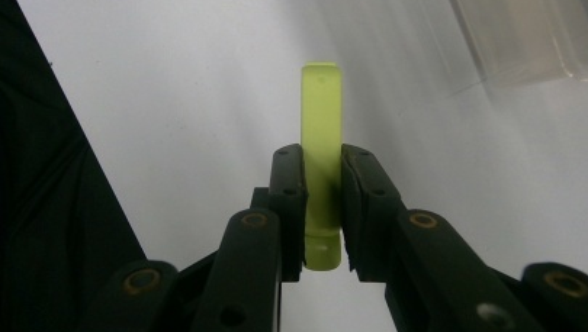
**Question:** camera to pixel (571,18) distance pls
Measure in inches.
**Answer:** 6.7 in

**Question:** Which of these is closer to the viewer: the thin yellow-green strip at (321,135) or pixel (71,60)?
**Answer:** the thin yellow-green strip at (321,135)

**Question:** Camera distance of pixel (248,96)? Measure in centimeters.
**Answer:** 19.0 cm

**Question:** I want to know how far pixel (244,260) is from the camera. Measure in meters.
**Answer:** 0.059 m

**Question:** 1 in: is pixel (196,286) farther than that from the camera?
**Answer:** yes

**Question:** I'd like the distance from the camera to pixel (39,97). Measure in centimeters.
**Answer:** 26.7 cm

